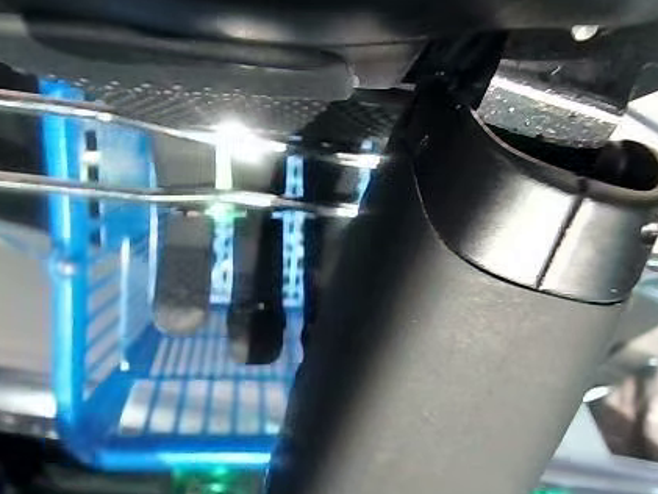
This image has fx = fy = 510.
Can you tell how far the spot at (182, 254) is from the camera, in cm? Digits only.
15.8
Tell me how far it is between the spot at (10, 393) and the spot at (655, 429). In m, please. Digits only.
1.282
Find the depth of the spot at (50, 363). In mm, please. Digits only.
356
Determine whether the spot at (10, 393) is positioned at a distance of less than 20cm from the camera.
no
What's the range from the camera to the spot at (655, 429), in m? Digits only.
1.141
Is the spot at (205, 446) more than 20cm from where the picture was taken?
yes
